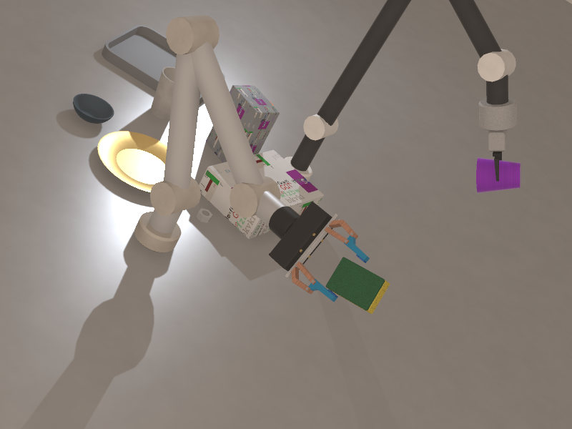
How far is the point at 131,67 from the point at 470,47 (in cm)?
153.6

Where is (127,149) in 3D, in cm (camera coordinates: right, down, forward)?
(-31.6, -13.1, 202.6)

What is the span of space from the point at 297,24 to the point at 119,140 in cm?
104.6

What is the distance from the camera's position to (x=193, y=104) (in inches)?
67.41

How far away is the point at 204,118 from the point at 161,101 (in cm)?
13.9

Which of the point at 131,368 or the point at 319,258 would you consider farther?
the point at 319,258

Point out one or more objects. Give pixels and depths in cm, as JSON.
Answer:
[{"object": "bowl", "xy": [92, 108], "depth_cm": 208.2}, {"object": "cup", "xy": [489, 177], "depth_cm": 194.1}]

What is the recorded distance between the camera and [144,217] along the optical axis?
182.0cm

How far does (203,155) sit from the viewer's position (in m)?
2.141

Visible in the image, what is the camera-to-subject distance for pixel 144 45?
7.885 ft

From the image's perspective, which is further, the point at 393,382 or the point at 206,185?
the point at 206,185

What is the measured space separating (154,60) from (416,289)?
819 mm

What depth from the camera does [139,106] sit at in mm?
2180

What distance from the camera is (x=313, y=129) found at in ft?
7.005

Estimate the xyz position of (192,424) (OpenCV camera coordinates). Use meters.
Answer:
(-0.141, 0.317, 1.531)

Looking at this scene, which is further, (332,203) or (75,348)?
(332,203)

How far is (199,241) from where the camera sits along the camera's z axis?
6.231 ft

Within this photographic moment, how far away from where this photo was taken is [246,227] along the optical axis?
77.60 inches
